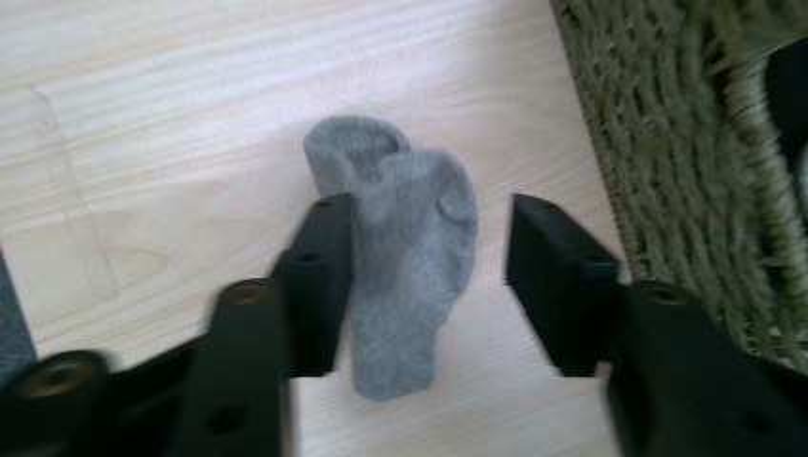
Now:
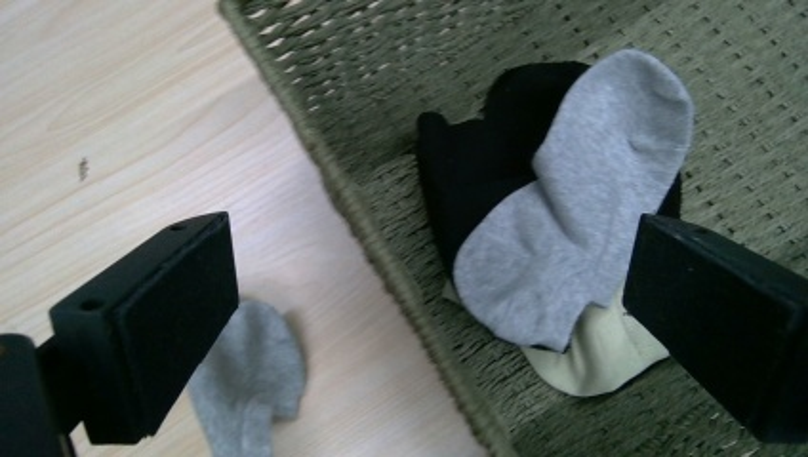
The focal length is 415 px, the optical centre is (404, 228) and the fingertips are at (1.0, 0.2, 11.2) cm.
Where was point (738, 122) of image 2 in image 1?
out of view
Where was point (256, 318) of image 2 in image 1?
[430, 181]
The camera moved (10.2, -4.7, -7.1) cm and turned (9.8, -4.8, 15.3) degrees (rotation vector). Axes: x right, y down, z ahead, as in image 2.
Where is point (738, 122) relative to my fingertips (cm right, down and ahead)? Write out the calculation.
In image 1: out of view, so can't triangulate
Depth by eye ≈ 25.3 cm
Right of the camera ≈ 20.6 cm
Down from the camera ≈ -6.6 cm
Offset = (right, down, depth) - fingertips = (20.6, -6.6, 25.3) - (1.0, 0.2, 11.2) = (19.6, -6.8, 14.1) cm
Between the fingers? no
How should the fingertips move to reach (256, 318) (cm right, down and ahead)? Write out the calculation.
In image 1: (430, 181)
Lens distortion: small
With the camera's turn undone = (430, 181) rotated by (-9.8, 4.8, -15.3) degrees = (461, 241)
Disparity in x = 461 - 256 = 205 px
Pixels from centre = 461 - 404 = 57 px
Depth = (focal length * move right - pixels from centre * move ahead) / disparity = (415 * 10.2 - 57 * (-7.1)) / 205 = (4233 - (-404.7)) / 205 = 4637.7 / 205 = 22.6 cm
Right of the camera = (x - centre x) * depth / focal length = (256 - 404) * 22.6 / 415 = -8.1 cm
Down from the camera = (y - centre y) * depth / focal length = (318 - 228) * 22.6 / 415 = 4.9 cm
Offset = (right, down, depth) - fingertips = (-8.1, 4.9, 22.6) - (1.0, 0.2, 11.2) = (-9.1, 4.7, 11.4) cm
Between the fingers? no
